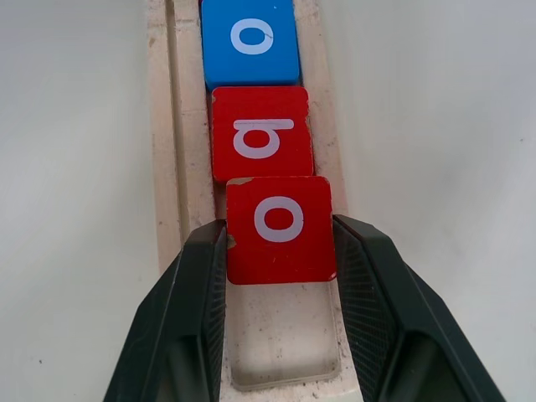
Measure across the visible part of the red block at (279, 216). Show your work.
Real size ~ 3.1 cm
Endpoints: (278, 177), (282, 282)
Size in pixels = sqrt((282 - 278)**2 + (282 - 177)**2) = 105 px
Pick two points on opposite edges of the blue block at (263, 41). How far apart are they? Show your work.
Real size ~ 3.3 cm
Endpoints: (202, 45), (297, 39)
Size in pixels = sqrt((297 - 202)**2 + (45 - 39)**2) = 95 px
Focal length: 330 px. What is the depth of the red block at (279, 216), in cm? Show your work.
Distance = focal length * real size / size in pixels = 330 * 3.1 / 105 = 9.7 cm
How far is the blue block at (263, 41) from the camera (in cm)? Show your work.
Distance = focal length * real size / size in pixels = 330 * 3.3 / 95 = 11.5 cm
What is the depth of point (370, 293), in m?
0.068
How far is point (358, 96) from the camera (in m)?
0.126
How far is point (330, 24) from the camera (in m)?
0.130
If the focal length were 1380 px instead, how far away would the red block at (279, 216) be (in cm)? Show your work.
Distance = focal length * real size / size in pixels = 1380 * 3.1 / 105 = 40.7 cm
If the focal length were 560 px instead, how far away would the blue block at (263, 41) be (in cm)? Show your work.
Distance = focal length * real size / size in pixels = 560 * 3.3 / 95 = 19.5 cm
